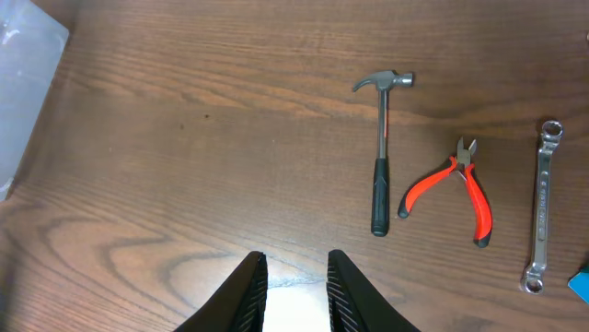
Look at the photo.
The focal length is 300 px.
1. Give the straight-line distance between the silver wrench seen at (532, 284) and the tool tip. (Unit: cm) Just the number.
29.6
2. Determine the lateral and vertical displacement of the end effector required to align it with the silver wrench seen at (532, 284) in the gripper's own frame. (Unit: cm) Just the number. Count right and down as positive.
22.2, 14.3
